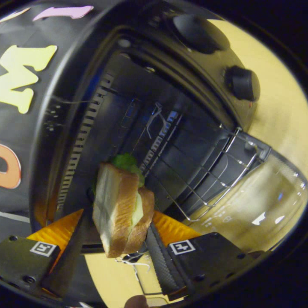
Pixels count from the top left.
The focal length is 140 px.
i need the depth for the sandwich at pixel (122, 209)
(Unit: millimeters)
90 mm
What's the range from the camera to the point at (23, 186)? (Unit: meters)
0.355 m
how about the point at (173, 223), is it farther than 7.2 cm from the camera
yes
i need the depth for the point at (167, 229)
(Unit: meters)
0.097 m
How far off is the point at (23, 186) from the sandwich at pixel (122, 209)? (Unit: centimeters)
57.8 cm
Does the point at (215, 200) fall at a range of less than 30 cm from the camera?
yes
